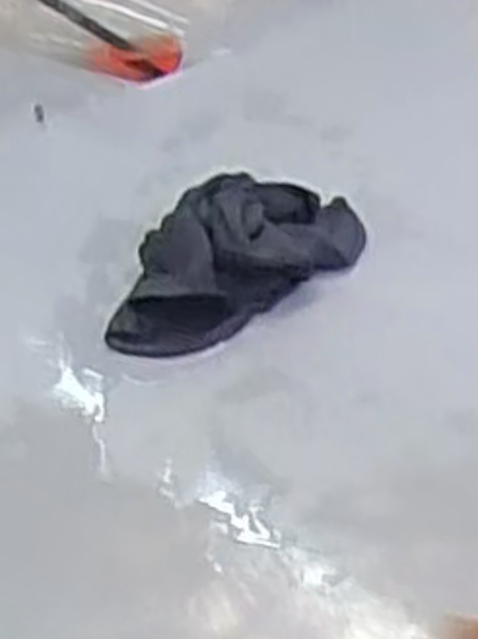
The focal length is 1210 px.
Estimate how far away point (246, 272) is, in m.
0.62
